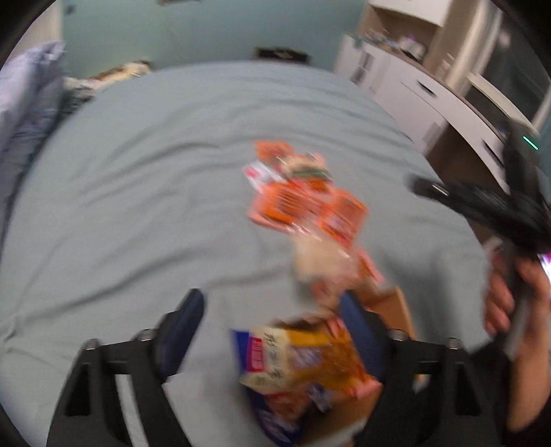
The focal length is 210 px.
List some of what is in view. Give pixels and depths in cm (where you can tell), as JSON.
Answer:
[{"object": "bed", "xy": [138, 172], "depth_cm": 31.3}, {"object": "yellow-and-blue snack bag", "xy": [303, 368]}, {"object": "cardboard box", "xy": [396, 309], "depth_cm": 21.1}]

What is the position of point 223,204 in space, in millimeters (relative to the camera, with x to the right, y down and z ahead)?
(-73, -43, 308)

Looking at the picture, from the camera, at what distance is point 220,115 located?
0.426 metres

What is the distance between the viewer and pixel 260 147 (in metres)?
0.384

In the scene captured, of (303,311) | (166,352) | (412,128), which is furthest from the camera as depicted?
(412,128)

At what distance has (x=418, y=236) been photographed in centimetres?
34.1

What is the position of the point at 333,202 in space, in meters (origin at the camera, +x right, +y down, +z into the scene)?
(0.101, -0.053, 0.342)

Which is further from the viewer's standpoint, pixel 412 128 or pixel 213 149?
pixel 412 128

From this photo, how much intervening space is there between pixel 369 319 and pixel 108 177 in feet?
1.415

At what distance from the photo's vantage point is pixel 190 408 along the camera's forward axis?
16.7cm

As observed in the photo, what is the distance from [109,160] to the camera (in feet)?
1.042

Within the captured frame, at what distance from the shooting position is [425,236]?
0.346m

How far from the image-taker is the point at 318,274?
0.199 meters

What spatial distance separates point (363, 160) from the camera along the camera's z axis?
42.1 cm

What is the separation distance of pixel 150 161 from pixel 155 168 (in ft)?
0.086

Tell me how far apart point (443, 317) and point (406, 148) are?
1.571 feet

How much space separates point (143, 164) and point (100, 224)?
135 mm

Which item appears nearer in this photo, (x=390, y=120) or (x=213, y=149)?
(x=213, y=149)
